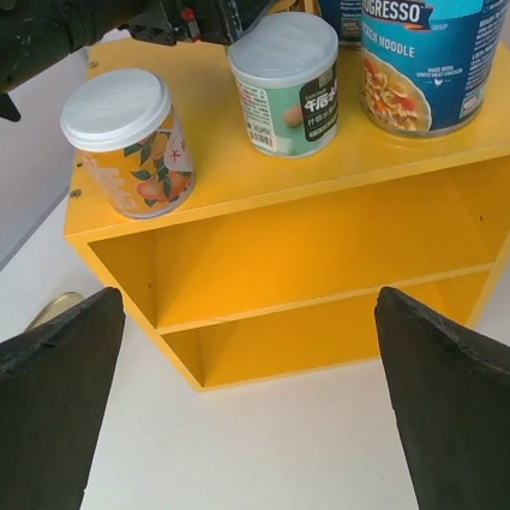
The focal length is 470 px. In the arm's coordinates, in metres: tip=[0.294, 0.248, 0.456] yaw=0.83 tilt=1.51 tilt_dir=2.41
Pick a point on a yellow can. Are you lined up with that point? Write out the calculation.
Yellow can: at (119, 118)
Going straight down, the gripper lands at: (320, 490)
Gap right in the picture ≈ -0.080 m
Gap up in the picture ≈ 0.138 m
Picture right, in the arm's axes = (cos(yaw), sin(yaw)) = (cos(0.83), sin(0.83)) = (0.675, 0.738)
Picture up, in the arm's axes = (-sin(yaw), cos(yaw)) = (-0.738, 0.675)
Move = gap right × picture right + gap up × picture up = -0.080 × (0.675, 0.738) + 0.138 × (-0.738, 0.675) = (-0.156, 0.034) m
Goal = tip + move = (0.294, 0.248) + (-0.156, 0.034) = (0.138, 0.282) m
Distance to move = √((-0.156)² + 0.034²) = 0.160 m
Lined up (within 0.02 m)? 0.160 ≥ 0.02, so no
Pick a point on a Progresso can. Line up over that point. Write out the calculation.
Progresso can: at (433, 9)
Going straight down, the gripper lands at: (320, 490)
Gap right in the picture ≈ 0.096 m
Gap up in the picture ≈ 0.169 m
Picture right, in the arm's axes = (cos(yaw), sin(yaw)) = (cos(0.83), sin(0.83)) = (0.675, 0.738)
Picture up, in the arm's axes = (-sin(yaw), cos(yaw)) = (-0.738, 0.675)
Move = gap right × picture right + gap up × picture up = 0.096 × (0.675, 0.738) + 0.169 × (-0.738, 0.675) = (-0.060, 0.185) m
Goal = tip + move = (0.294, 0.248) + (-0.060, 0.185) = (0.234, 0.433) m
Distance to move = √((-0.060)² + 0.185²) = 0.194 m
Lined up to begin with (within 0.02 m)? 0.194 ≥ 0.02, so no
